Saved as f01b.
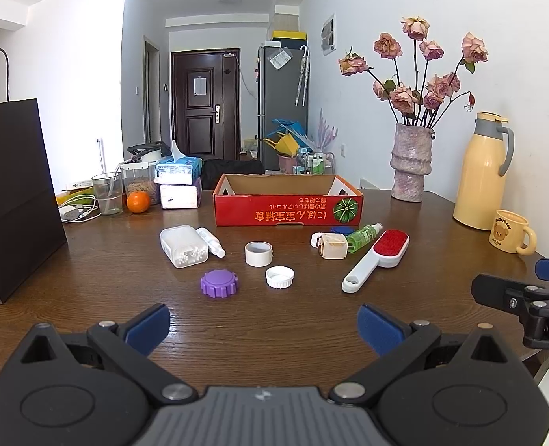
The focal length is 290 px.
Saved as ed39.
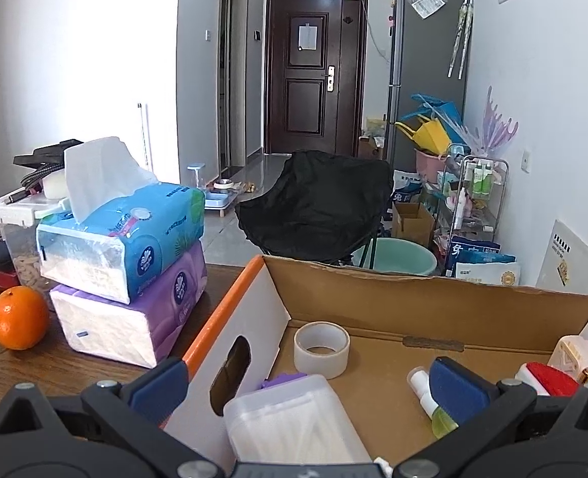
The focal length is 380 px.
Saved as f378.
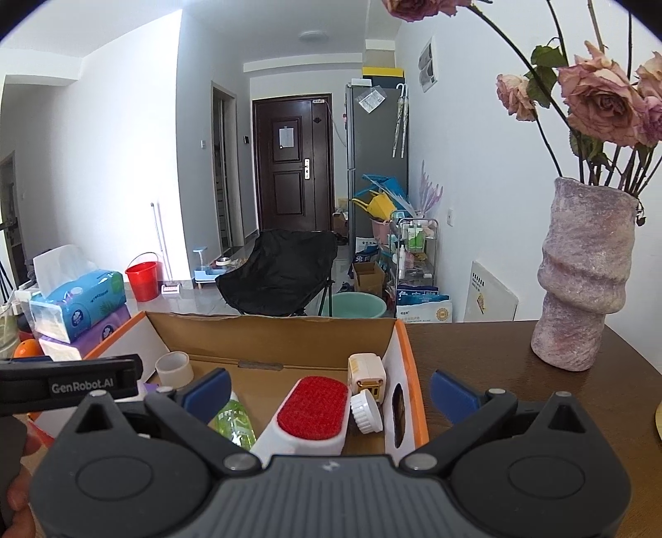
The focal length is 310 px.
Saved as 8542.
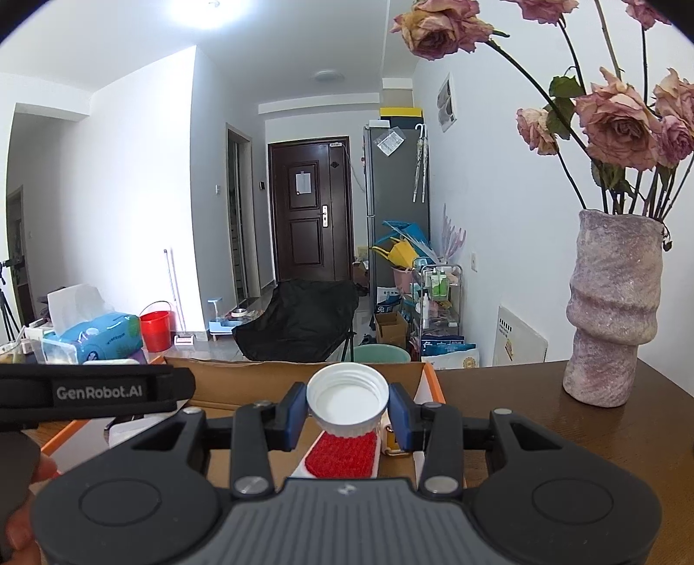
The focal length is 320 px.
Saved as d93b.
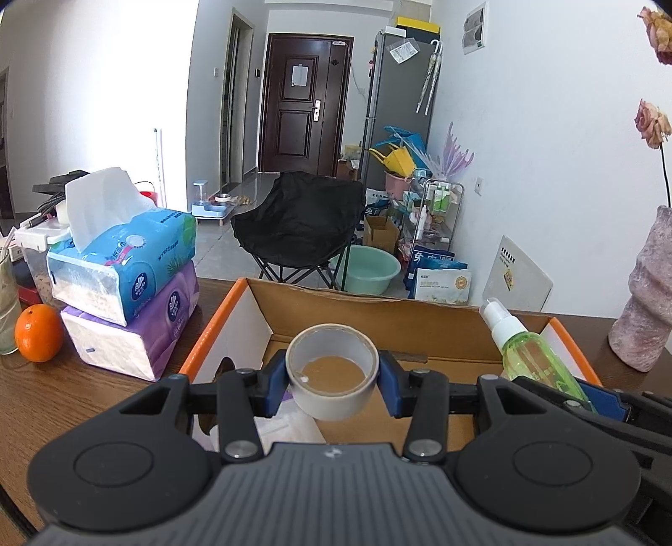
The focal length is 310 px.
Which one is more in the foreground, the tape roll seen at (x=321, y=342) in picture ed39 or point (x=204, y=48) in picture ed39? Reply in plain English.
Should be the tape roll seen at (x=321, y=342) in picture ed39.
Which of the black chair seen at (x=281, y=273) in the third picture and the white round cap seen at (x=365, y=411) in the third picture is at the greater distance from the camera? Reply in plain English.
The black chair is further away.
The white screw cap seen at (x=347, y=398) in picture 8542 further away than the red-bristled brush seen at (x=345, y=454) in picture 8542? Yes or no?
No.
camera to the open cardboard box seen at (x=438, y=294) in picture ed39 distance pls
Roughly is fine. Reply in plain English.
The open cardboard box seen at (x=438, y=294) in picture ed39 sits about 12 inches away.
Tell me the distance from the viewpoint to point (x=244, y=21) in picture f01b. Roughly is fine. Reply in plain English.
Approximately 152 inches.
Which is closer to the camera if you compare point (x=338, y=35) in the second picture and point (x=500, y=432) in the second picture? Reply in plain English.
point (x=500, y=432) in the second picture
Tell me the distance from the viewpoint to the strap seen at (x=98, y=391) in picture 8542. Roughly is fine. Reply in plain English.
Maybe 4 inches.
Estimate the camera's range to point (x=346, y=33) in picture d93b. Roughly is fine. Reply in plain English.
126 inches, roughly.
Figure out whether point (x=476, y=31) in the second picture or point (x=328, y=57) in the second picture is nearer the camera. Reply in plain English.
Point (x=476, y=31) in the second picture, by the look of it.
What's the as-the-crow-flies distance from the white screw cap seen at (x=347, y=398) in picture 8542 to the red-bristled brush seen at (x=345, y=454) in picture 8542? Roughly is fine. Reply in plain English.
About 4 inches, straight-line.
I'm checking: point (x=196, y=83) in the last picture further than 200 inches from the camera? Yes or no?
No.
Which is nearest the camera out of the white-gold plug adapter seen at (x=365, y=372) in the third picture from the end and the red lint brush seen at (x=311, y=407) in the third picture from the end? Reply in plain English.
The nearer one is the red lint brush.
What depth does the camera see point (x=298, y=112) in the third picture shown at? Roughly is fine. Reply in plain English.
I'd say 148 inches.
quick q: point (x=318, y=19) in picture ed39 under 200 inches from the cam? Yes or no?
Yes.
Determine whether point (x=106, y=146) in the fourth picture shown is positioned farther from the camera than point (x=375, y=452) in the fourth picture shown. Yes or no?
Yes.
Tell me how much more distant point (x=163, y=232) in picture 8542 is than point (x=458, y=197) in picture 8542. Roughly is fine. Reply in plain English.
Approximately 21 inches.
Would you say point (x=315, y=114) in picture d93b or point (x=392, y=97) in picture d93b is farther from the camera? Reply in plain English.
Point (x=315, y=114) in picture d93b sits farther back.
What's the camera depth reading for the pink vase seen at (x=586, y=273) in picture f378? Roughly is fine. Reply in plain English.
Roughly 10 inches from the viewpoint.
